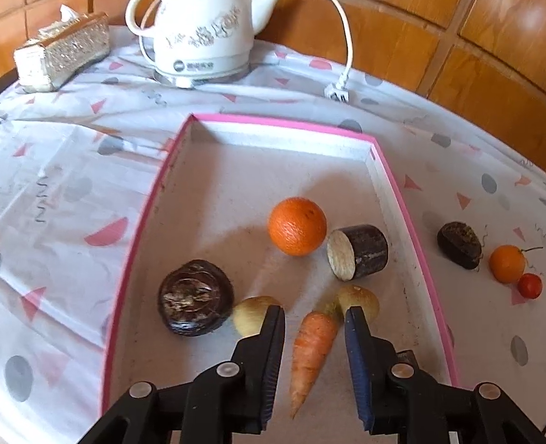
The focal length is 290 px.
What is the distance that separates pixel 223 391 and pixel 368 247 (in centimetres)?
13.2

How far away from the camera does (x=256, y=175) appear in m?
0.252

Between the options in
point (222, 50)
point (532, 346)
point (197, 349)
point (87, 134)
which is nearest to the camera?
point (197, 349)

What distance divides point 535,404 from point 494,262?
0.152 metres

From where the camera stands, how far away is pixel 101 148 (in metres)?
0.259

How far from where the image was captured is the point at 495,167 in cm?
32.8

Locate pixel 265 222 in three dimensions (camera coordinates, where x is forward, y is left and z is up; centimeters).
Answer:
(21.9, 0.6, 0.0)

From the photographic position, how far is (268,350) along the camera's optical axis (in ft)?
0.286

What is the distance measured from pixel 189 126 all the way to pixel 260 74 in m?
0.216

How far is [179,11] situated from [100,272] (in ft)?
1.069

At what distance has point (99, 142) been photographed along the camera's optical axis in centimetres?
26.4

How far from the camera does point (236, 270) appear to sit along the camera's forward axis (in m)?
0.190

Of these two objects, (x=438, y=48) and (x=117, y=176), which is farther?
(x=438, y=48)

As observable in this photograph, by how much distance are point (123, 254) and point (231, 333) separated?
0.096m

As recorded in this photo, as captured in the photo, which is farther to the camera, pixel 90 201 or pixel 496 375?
pixel 90 201

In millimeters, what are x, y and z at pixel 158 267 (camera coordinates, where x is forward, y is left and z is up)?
(182, 77, -29)

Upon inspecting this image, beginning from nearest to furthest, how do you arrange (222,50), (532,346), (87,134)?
(532,346) → (87,134) → (222,50)

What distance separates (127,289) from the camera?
0.484ft

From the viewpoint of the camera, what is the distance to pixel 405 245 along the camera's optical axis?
201 millimetres

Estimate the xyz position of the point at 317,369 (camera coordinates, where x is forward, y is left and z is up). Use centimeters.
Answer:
(14.2, -2.2, -8.0)

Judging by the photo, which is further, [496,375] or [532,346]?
[532,346]

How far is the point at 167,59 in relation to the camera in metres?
0.342

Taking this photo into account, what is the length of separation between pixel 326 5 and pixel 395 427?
513mm
